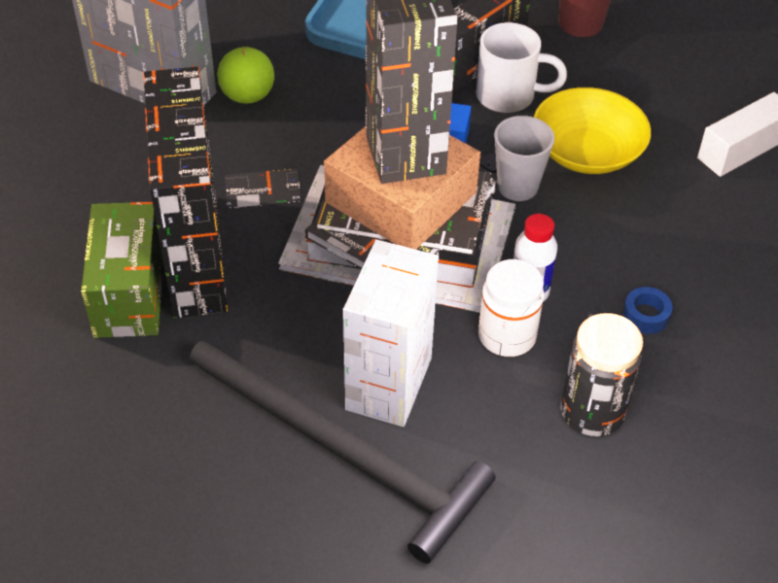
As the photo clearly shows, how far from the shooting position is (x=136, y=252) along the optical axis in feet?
4.34

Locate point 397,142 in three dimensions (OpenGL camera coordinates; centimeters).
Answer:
(0.8, 14.9, -127.4)

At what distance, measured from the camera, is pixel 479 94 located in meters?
1.59

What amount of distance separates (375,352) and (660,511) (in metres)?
0.32

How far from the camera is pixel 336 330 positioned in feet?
4.45

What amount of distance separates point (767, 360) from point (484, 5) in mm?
563

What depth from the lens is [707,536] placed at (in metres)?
1.21

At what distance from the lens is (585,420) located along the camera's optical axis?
1253 millimetres

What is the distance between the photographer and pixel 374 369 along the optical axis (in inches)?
48.09

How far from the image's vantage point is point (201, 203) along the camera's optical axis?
1.24 metres

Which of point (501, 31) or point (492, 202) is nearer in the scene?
point (492, 202)

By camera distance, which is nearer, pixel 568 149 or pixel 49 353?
pixel 49 353

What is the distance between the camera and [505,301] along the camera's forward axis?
4.165 feet

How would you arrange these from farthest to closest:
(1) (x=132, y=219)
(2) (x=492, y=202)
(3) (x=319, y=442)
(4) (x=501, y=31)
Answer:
(4) (x=501, y=31), (2) (x=492, y=202), (1) (x=132, y=219), (3) (x=319, y=442)

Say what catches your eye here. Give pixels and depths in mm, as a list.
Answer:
- block (741, 136): 1486 mm
- bowl (594, 129): 1557 mm

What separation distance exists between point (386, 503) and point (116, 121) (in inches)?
24.68

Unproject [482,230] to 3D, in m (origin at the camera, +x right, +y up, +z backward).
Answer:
(0.103, 0.067, -1.395)

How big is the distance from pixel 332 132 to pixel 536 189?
263 millimetres
